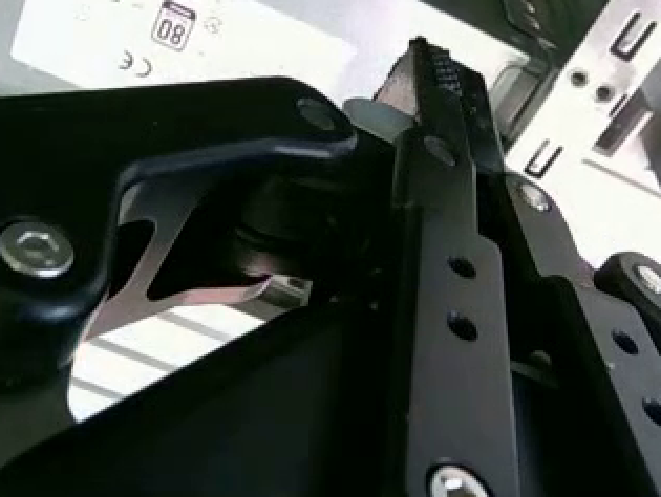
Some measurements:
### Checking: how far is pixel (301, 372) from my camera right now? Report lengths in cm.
8.1 centimetres

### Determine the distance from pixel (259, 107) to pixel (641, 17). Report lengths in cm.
10.9 centimetres

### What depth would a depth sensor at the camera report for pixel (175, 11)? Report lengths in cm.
20.0 centimetres

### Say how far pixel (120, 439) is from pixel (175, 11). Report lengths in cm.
15.2 centimetres

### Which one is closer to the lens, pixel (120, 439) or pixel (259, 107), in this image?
Pixel (120, 439)

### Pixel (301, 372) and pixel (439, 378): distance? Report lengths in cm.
1.4 centimetres

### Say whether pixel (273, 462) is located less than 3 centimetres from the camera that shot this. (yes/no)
No

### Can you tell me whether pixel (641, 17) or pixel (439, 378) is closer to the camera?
Pixel (439, 378)

